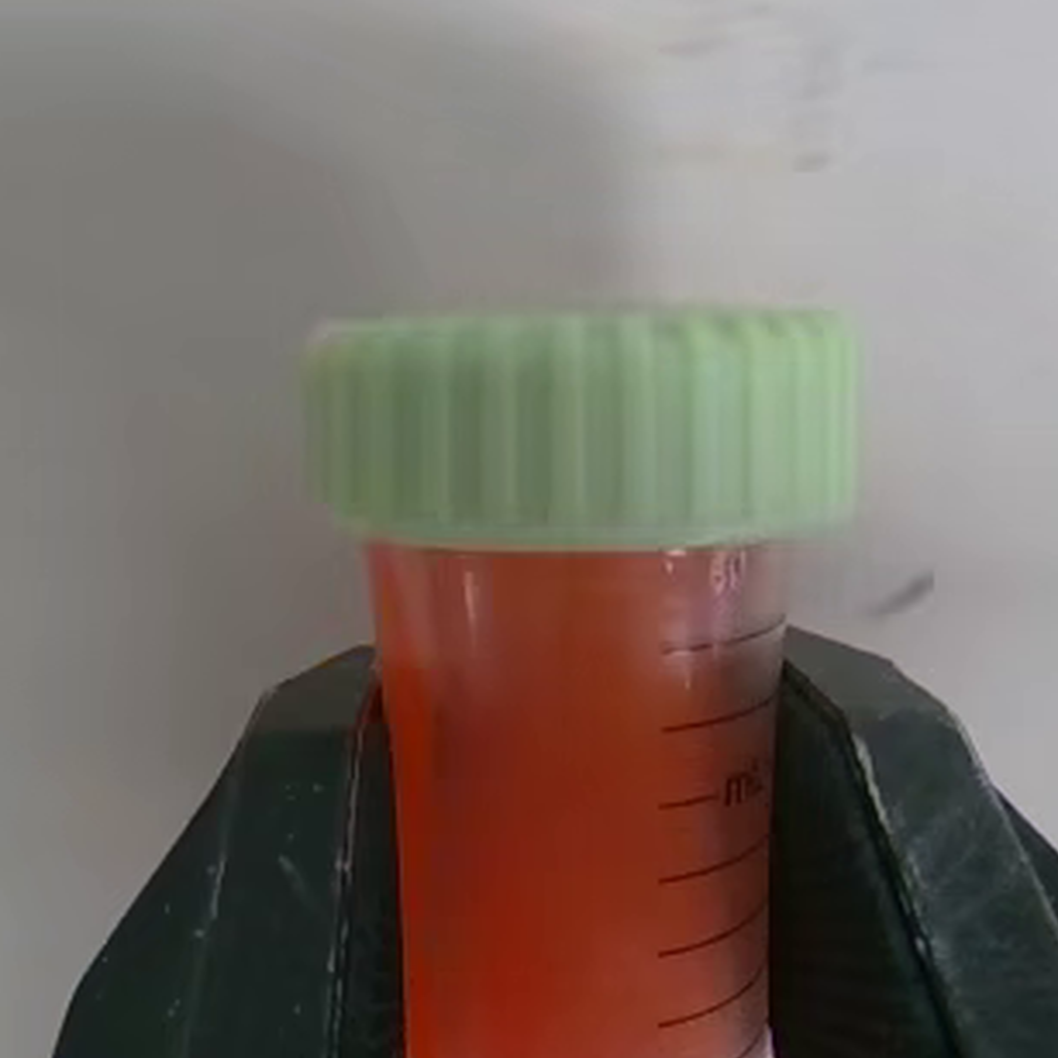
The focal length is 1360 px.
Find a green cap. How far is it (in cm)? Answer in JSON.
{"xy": [580, 429], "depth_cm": 7.4}
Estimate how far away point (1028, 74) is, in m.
0.108
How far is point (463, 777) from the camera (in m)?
0.082
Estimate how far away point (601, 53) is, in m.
0.106
